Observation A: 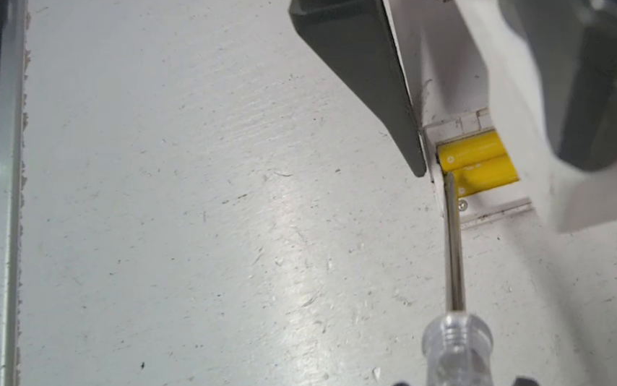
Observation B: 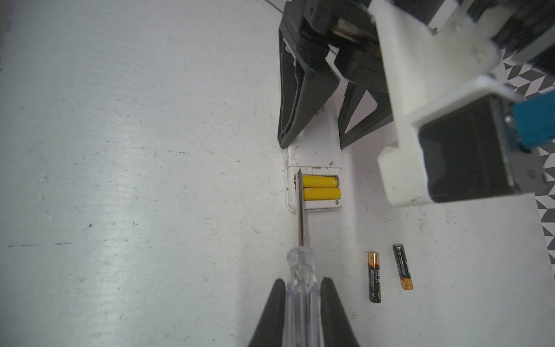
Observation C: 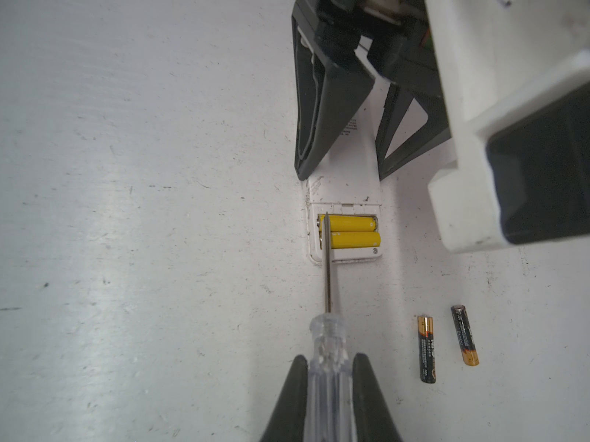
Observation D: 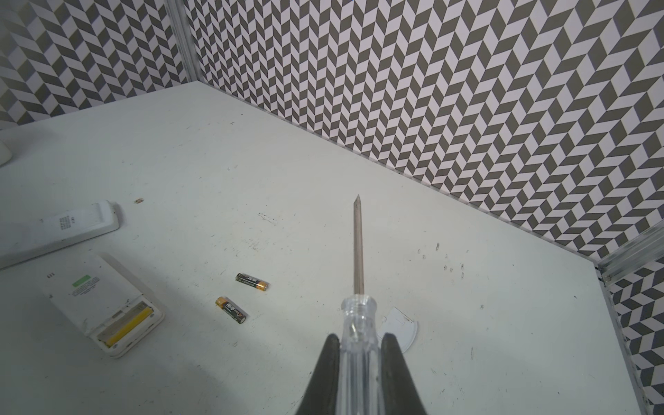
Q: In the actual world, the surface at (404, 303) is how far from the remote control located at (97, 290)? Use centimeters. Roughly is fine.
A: about 39 cm
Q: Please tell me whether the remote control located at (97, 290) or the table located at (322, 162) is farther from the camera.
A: the table
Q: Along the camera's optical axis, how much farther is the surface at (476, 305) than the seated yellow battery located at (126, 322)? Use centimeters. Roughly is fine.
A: about 9 cm
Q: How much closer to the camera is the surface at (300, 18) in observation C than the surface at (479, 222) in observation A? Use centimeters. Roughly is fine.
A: 6 cm
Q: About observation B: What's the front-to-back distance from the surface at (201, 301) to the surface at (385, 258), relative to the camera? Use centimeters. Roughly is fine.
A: about 7 cm
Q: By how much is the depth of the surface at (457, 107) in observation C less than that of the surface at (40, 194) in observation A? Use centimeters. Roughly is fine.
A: 18 cm
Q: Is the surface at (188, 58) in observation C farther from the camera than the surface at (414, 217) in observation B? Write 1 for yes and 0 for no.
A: 0
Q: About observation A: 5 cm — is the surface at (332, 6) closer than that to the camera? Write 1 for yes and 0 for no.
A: 0
